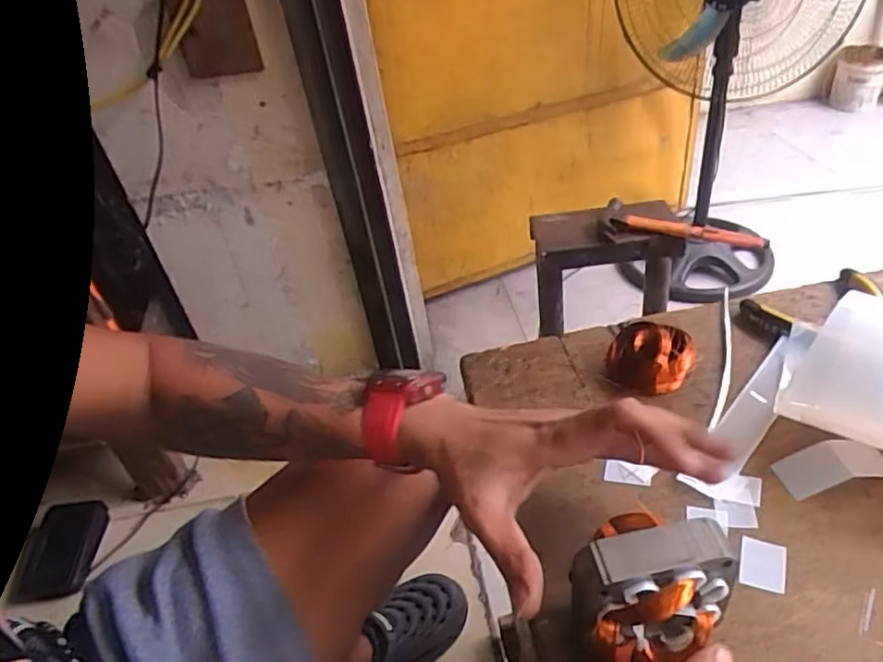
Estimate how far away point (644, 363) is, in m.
0.48
